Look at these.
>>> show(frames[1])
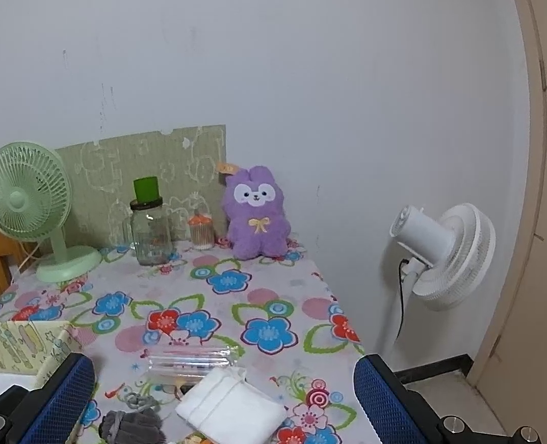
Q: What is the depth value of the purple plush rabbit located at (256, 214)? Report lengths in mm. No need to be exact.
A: 668 mm
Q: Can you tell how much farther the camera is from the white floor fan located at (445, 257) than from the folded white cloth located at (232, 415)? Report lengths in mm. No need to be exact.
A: 447 mm
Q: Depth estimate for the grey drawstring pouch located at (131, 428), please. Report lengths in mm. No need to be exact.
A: 227 mm
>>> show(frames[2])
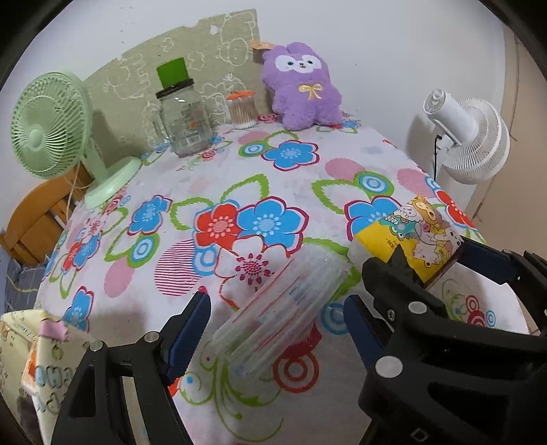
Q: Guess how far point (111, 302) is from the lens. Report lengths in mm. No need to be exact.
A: 169 mm
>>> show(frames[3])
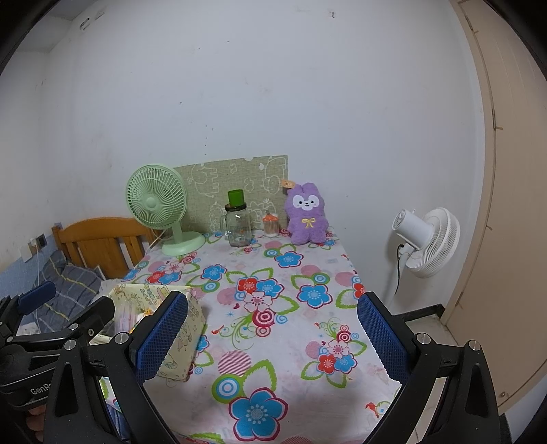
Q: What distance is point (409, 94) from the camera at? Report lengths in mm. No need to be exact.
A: 579 mm
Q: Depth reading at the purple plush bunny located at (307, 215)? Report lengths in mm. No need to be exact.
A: 683 mm
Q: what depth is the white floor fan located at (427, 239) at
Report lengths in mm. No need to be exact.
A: 620 mm
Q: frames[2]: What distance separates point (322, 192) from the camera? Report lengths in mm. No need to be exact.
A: 224 mm
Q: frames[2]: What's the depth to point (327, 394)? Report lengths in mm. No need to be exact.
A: 104 mm
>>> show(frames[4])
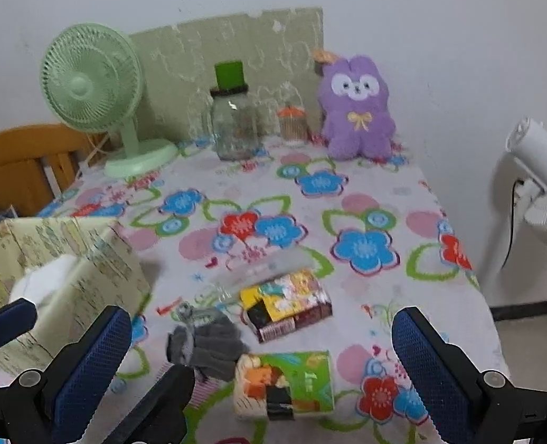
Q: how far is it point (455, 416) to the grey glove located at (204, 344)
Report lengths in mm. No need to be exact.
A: 210 mm
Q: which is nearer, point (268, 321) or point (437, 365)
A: Point (437, 365)
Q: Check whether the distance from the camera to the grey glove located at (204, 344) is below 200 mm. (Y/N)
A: N
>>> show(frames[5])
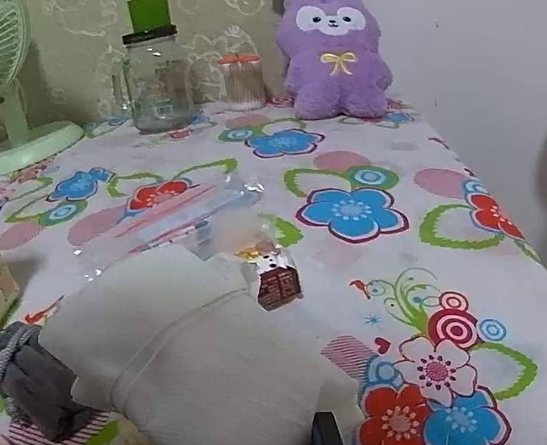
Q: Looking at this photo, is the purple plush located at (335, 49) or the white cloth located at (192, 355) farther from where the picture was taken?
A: The purple plush
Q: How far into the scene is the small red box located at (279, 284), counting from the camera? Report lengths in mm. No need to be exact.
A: 226 mm
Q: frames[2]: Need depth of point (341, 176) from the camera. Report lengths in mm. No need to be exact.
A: 240 mm
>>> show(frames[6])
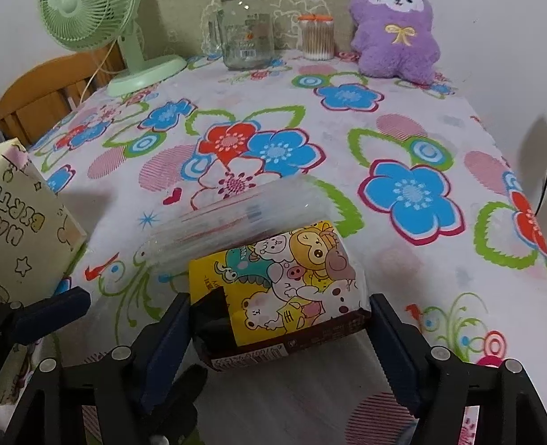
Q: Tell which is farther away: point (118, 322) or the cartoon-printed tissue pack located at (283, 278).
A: Point (118, 322)
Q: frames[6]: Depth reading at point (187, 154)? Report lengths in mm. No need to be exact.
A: 238 mm
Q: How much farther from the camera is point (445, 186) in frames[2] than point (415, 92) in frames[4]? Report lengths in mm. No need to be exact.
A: 130 mm
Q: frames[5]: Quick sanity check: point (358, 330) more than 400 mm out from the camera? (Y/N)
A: N
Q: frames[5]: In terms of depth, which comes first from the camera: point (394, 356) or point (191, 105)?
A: Point (394, 356)
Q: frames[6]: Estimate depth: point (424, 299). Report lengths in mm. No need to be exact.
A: 129 mm
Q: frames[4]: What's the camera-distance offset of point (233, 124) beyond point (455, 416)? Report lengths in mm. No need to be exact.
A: 511 mm
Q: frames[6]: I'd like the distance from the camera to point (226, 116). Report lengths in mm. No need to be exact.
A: 278 mm
